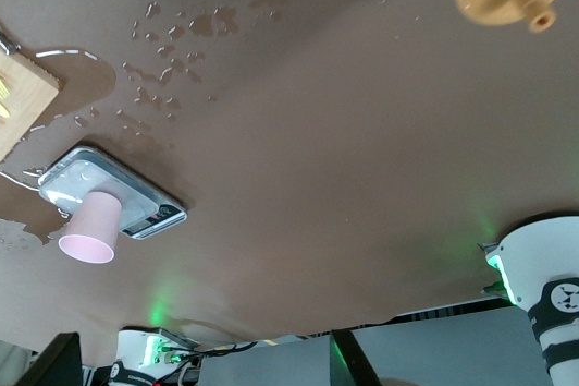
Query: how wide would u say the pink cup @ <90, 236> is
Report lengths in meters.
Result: Approx. 0.065 meters.
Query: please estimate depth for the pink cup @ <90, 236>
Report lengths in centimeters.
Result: Approx. 55.1 centimeters.
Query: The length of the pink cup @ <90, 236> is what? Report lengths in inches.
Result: Approx. 3.9 inches.
